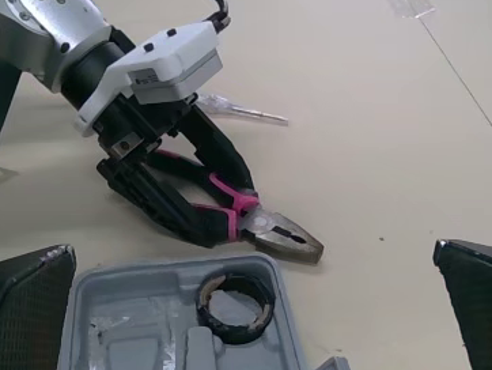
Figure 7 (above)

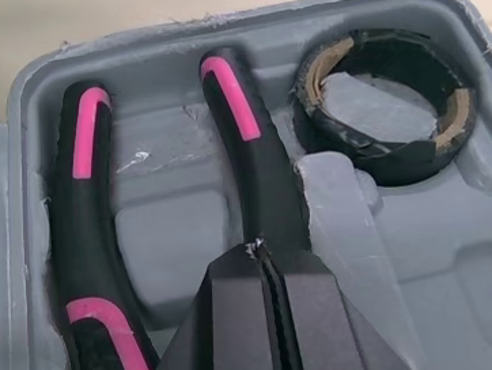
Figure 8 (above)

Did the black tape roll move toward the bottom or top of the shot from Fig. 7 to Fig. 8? top
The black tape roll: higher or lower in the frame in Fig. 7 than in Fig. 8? lower
